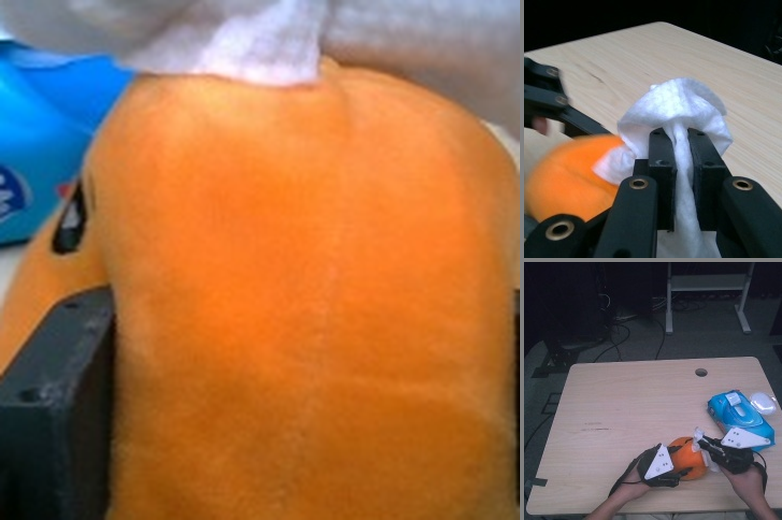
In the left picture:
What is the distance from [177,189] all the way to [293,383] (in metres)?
0.028

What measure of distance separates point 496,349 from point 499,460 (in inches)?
0.52

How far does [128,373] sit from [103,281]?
0.060ft

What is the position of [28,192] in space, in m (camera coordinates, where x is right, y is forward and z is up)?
(-0.099, 0.286, 0.029)

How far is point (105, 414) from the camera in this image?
8.0 cm

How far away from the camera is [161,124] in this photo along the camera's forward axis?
0.089m

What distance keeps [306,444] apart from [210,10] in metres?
0.074

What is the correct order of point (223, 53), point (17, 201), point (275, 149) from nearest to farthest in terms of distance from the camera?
point (275, 149) < point (223, 53) < point (17, 201)

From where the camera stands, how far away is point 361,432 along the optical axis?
7.5cm

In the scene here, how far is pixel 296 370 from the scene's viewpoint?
7.6cm

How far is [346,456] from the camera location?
0.243ft

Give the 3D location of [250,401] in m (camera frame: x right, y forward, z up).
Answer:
(-0.001, 0.075, -0.016)

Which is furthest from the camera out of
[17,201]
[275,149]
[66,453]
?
[17,201]

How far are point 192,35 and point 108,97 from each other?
0.172 metres

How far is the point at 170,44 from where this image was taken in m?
0.109

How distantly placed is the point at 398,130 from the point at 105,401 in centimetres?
5.1

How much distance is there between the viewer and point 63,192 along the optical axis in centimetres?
28.7

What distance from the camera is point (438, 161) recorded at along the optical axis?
0.286ft

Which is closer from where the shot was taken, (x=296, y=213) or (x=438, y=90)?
(x=296, y=213)

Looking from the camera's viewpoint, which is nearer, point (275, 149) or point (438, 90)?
point (275, 149)

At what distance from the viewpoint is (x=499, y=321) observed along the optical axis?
84 millimetres

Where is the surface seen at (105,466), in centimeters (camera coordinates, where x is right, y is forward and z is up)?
(-1.9, 7.9, -2.5)
